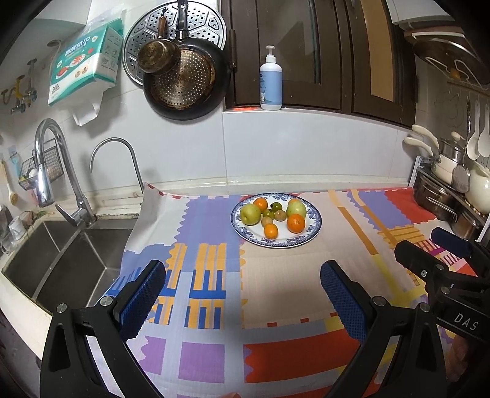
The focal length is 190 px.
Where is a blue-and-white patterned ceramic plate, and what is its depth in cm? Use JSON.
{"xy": [252, 234], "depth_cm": 39.9}
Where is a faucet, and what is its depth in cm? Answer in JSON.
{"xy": [113, 138], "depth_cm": 33.3}
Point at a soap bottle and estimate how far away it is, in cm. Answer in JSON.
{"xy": [271, 72], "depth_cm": 38.0}
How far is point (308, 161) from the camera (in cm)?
51.5
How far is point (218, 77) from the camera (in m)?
0.354
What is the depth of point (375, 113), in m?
0.474
